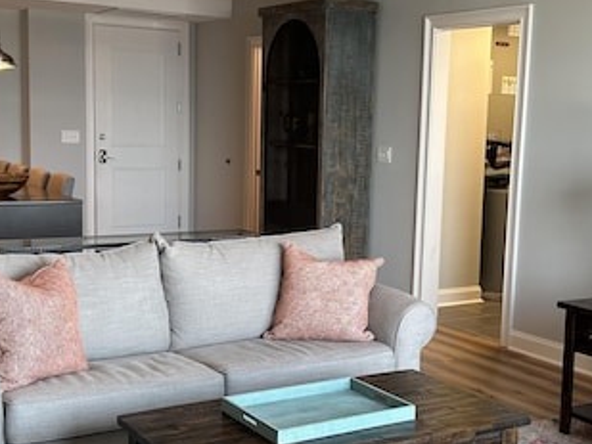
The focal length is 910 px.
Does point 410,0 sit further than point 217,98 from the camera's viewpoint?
No

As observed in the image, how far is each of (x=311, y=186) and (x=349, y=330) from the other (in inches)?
128

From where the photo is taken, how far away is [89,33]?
878cm

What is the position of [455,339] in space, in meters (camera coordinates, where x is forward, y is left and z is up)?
(5.85, -1.04, -0.77)

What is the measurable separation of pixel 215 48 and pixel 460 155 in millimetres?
3339

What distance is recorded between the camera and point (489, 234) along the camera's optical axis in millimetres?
7120

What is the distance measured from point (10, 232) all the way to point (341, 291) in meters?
2.65

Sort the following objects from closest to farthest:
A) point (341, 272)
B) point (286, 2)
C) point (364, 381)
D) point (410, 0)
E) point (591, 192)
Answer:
1. point (364, 381)
2. point (341, 272)
3. point (591, 192)
4. point (410, 0)
5. point (286, 2)

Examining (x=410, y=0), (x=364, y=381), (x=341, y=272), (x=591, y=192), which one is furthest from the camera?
(x=410, y=0)

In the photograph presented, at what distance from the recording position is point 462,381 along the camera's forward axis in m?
4.86

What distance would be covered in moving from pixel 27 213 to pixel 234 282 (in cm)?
233

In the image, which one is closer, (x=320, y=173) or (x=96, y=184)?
(x=320, y=173)

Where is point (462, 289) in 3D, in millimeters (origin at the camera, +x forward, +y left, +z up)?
(6893, -1279, -521)

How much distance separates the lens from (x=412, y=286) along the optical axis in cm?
629

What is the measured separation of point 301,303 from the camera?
3860mm

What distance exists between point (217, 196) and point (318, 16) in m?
3.17

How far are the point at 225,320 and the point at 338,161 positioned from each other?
111 inches

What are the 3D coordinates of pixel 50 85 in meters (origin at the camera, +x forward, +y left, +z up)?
(8.58, 2.27, 1.27)

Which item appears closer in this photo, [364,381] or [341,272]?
[364,381]

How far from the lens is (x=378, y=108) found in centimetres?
653

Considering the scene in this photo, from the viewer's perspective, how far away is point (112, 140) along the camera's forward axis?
359 inches

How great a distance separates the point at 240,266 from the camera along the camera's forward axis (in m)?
3.90

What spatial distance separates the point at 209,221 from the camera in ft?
30.6
